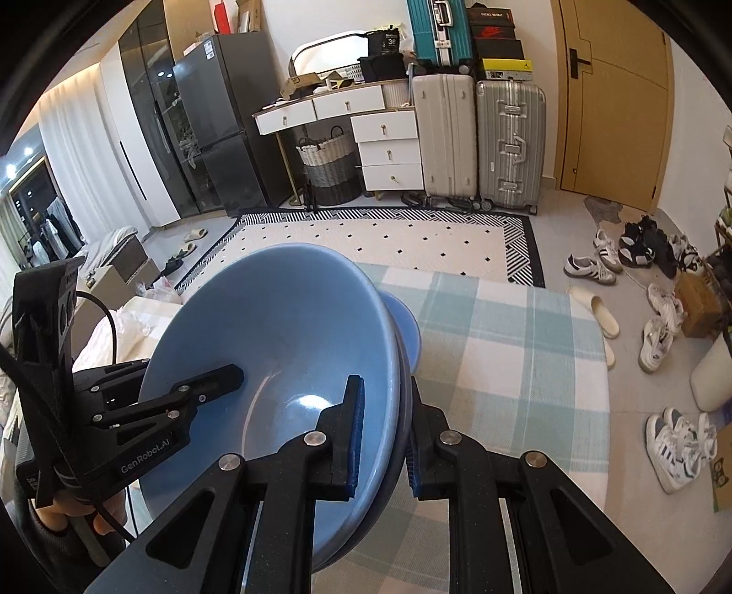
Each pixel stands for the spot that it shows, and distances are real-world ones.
> Could you work out the distance between the point at <378, 236> and the point at <166, 147>? Use a full sentence.
The real-world distance between the point at <378, 236> and the point at <166, 147> is approximately 2.34 m.
> Could you work out the distance between the point at <336, 162> and the point at <341, 413>? Use a full sentence.
The real-world distance between the point at <336, 162> and the point at <341, 413> is approximately 1.90 m.
> Could you work out the distance between the point at <304, 174> and the point at <164, 178>? Use a full sentence.
The real-world distance between the point at <304, 174> and the point at <164, 178> is approximately 1.69 m.
